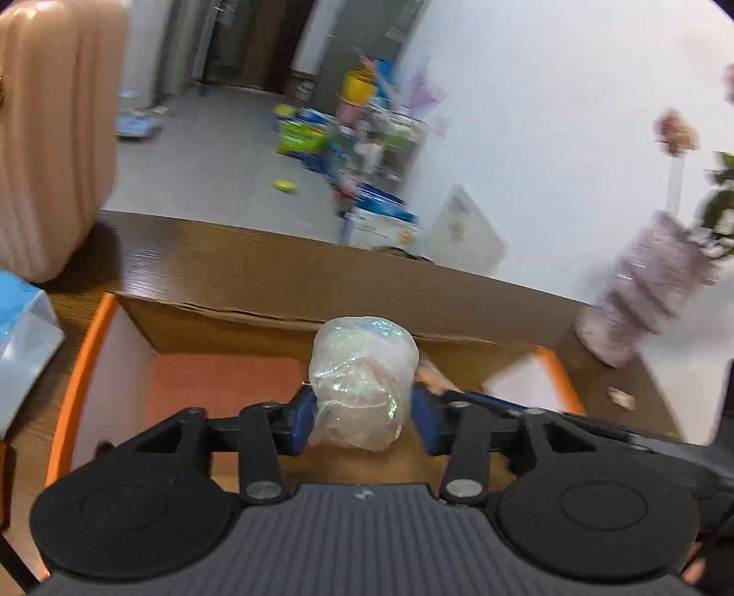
What's the length of the vector from point x=120, y=338 to the worktop seen at x=275, y=266? Tell me briefly. -> The distance is about 0.184 meters.
Is the worktop seen at x=275, y=266 in excess of 0.75 meters from the lens? -> No.
Say the depth of point x=120, y=338. Tell me briefly. -> It's roughly 0.163 meters from the lens.
distance from camera to point x=353, y=60? Tell me briefly. -> 2.116 meters, roughly.
Estimate depth: point x=273, y=155. Tell me briefly. -> It's 2.284 meters away.
Let me know whether the open cardboard box seen at x=83, y=367 is farther from the camera than 0.2 meters. -> No.
Can you tell how far point x=152, y=398 is from the camera? Tell me briefly. -> 0.165 meters from the camera.
Between point x=195, y=343 and point x=152, y=153, which is nearer the lens? Tell me briefly. -> Point x=195, y=343 is in front.
